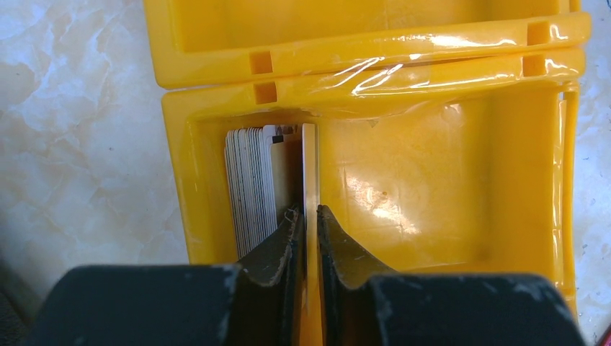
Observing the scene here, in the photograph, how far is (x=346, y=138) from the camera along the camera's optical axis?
0.592ft

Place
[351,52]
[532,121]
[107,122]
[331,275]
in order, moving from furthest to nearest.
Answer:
[107,122] → [532,121] → [351,52] → [331,275]

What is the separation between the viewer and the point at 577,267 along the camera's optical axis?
19.6 centimetres

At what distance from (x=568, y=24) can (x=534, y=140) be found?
5.5 centimetres

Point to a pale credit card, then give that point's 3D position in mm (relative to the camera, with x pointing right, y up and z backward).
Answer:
(310, 166), at (0, 3, -148)

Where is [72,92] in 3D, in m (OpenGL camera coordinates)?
(-0.136, 0.046, -0.175)

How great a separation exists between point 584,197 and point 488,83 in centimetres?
12.2

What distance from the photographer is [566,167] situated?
15.1cm

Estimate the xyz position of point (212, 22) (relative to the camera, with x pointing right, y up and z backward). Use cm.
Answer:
(-5.0, 7.7, -15.8)

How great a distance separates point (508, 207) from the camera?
17.8 cm

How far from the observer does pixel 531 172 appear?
0.162 meters

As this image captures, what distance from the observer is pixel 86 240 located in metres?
0.189

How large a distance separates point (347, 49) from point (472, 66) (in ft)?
0.174

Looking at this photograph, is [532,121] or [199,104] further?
[532,121]

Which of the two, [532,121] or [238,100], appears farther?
[532,121]

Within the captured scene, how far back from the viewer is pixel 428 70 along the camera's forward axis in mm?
128

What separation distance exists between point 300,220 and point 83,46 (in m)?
0.159

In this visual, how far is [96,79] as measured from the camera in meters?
0.174
